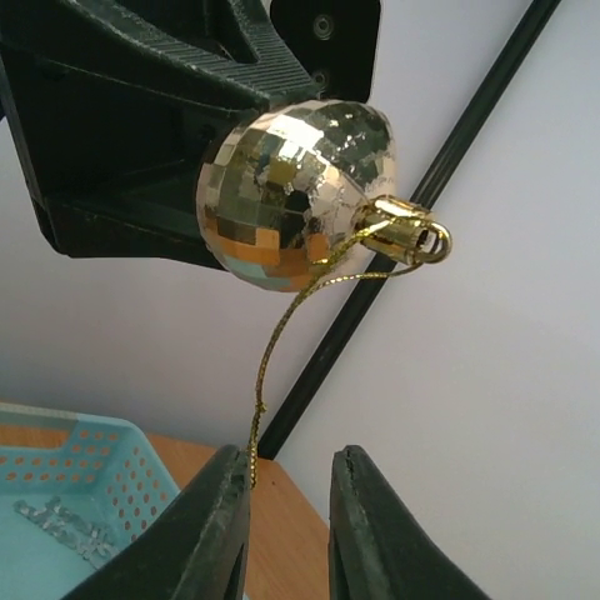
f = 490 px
> To grasp the shiny silver-gold ball, what opening width is needed?
I'd estimate 3.8 cm.
> What depth does the camera see the shiny silver-gold ball at?
Roughly 8.0 cm from the viewpoint.
